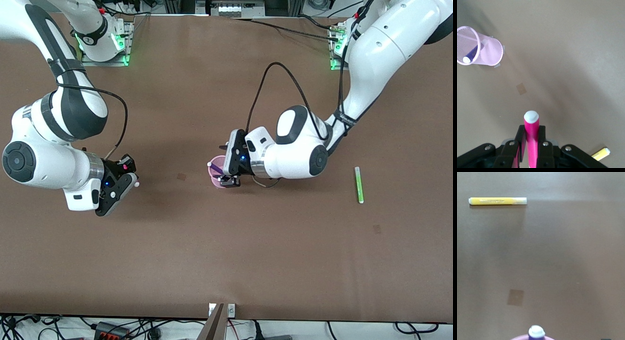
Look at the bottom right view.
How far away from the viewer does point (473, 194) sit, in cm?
53.8 centimeters.
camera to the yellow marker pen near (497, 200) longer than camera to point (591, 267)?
Yes.
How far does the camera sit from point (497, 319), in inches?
12.8 inches.
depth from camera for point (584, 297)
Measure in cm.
36.7 centimeters.
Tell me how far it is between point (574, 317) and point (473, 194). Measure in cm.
38.7 centimeters.
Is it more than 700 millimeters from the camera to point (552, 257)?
No.
